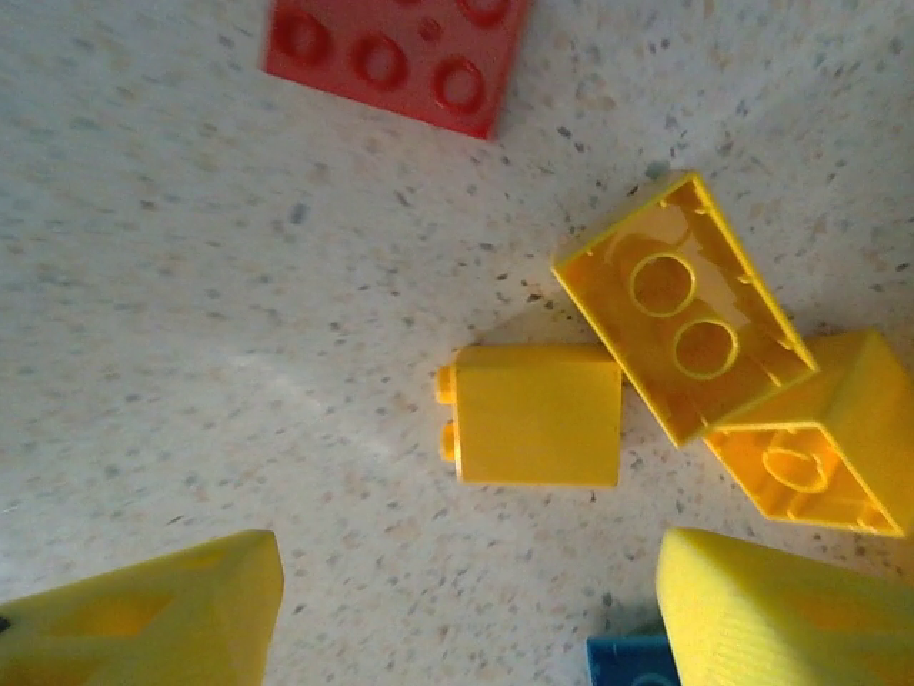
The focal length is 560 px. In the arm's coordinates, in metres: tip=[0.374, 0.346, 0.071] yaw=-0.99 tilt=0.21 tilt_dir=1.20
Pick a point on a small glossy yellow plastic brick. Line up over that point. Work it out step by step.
Small glossy yellow plastic brick: pixel (540, 415)
Spot straight below the gripper: (488, 444)
Gap right in the picture: about 0.012 m
Gap up in the picture: about 0.008 m
Picture right, in the arm's axes = (cos(yaw), sin(yaw)) = (cos(-0.99), sin(-0.99)) = (0.549, -0.836)
Picture up, in the arm's axes = (-sin(yaw), cos(yaw)) = (0.836, 0.549)
Move = gap right * picture right + gap up * picture up = 0.012 * (0.549, -0.836) + 0.008 * (0.836, 0.549) = (0.013, -0.006) m
Goal = tip + move = (0.374, 0.346) + (0.013, -0.006) = (0.387, 0.340) m
Distance to move = sqrt(0.013^2 + (-0.006)^2) = 0.014 m
Lined up to begin with (within 0.02 m)? 0.014 < 0.02, so yes
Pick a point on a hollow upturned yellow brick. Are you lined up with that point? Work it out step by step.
Hollow upturned yellow brick: pixel (686, 307)
Spot straight below the gripper: (488, 444)
Gap right in the picture: about 0.040 m
Gap up in the picture: about 0.035 m
Picture right, in the arm's axes = (cos(yaw), sin(yaw)) = (cos(-0.99), sin(-0.99)) = (0.549, -0.836)
Picture up, in the arm's axes = (-sin(yaw), cos(yaw)) = (0.836, 0.549)
Move = gap right * picture right + gap up * picture up = 0.040 * (0.549, -0.836) + 0.035 * (0.836, 0.549) = (0.051, -0.014) m
Goal = tip + move = (0.374, 0.346) + (0.051, -0.014) = (0.425, 0.332) m
Distance to move = sqrt(0.051^2 + (-0.014)^2) = 0.053 m
Lined up (within 0.02 m)? 0.053 >= 0.02, so no
